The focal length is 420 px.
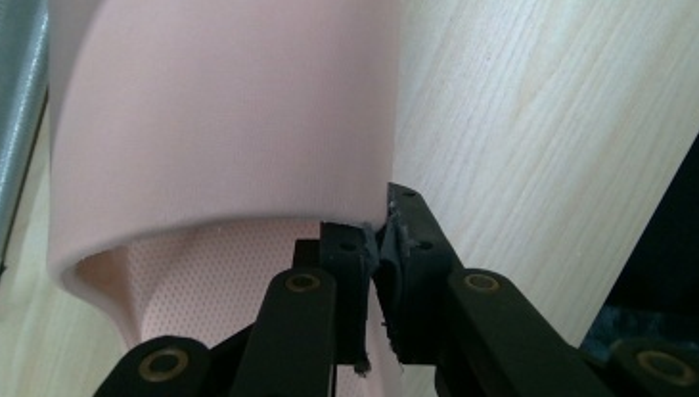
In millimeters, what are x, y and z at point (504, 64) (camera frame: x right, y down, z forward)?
(59, -52, 162)

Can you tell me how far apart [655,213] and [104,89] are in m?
0.204

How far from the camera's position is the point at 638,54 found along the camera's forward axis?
0.529 feet

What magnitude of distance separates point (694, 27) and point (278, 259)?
0.179 meters

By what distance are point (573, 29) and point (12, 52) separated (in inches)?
8.71

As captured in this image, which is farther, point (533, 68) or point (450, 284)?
point (533, 68)

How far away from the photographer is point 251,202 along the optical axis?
0.281 feet

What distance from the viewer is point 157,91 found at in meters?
0.085

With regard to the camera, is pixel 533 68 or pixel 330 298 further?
pixel 533 68

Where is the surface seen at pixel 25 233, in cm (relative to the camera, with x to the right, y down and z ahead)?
(-14.3, 1.5, 17.6)

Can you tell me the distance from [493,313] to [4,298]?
214 millimetres

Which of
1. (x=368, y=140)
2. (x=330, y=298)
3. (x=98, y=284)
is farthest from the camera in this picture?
(x=98, y=284)

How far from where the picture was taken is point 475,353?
6.4 centimetres

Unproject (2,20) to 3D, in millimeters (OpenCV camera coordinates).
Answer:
(-139, -71, 159)

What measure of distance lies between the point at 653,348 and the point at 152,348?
0.243 ft

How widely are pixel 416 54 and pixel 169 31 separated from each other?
0.336 feet

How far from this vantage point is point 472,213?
6.74 inches

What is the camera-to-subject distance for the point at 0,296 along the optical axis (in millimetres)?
181

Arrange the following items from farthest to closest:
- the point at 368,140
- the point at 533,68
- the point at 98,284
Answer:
the point at 533,68, the point at 98,284, the point at 368,140

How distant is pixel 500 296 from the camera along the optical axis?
0.073m

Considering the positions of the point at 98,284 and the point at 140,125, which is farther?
the point at 98,284

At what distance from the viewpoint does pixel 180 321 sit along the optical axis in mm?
158

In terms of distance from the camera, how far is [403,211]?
99 mm
